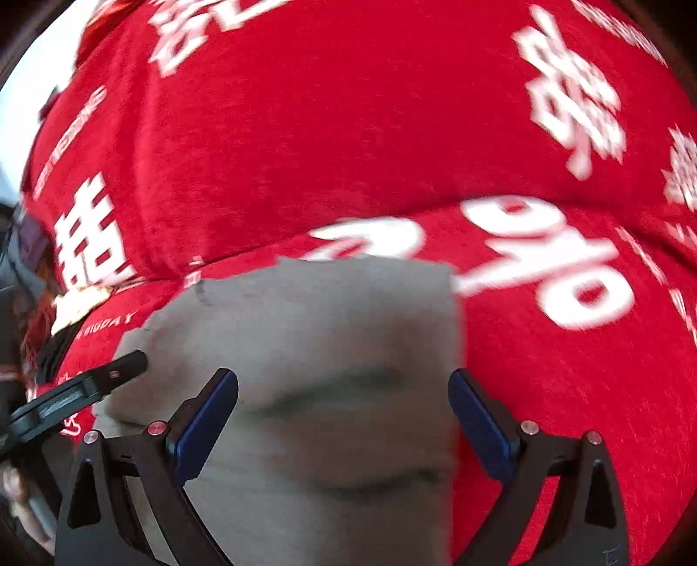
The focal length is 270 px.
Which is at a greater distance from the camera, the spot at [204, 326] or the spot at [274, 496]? The spot at [204, 326].
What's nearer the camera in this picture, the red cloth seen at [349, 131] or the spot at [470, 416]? The spot at [470, 416].
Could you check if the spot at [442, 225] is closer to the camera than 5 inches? No.
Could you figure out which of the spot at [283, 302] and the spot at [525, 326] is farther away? The spot at [283, 302].
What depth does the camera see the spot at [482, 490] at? 3.7 inches.
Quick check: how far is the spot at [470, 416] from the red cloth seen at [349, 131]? 9.7 inches.
